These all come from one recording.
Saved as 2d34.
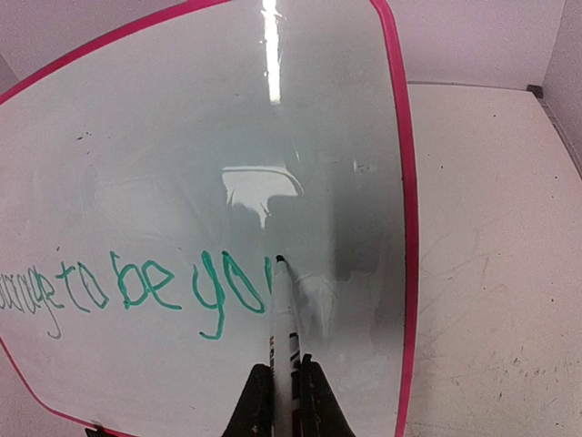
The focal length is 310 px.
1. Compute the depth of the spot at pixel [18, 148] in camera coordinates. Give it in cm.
13.7 cm
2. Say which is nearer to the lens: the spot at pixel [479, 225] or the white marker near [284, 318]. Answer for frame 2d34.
the white marker near [284, 318]
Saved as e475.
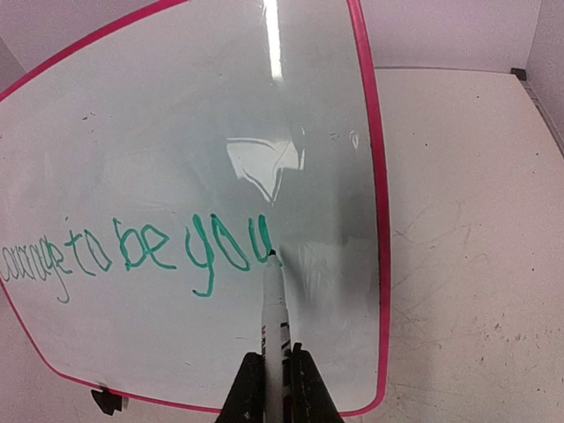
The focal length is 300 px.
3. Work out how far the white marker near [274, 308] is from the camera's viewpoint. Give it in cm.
10.8 cm
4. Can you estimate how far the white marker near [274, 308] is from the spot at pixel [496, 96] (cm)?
46.9 cm
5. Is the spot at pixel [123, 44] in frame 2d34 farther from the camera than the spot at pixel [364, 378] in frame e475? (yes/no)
no
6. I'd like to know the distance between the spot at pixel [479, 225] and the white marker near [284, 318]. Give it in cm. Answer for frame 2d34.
26.9 cm
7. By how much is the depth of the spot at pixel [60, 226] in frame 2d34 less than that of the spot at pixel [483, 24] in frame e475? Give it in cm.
20.4 cm
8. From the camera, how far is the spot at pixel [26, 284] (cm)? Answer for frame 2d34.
16.9 cm
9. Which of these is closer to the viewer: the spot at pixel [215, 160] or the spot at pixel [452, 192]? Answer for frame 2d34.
the spot at pixel [215, 160]
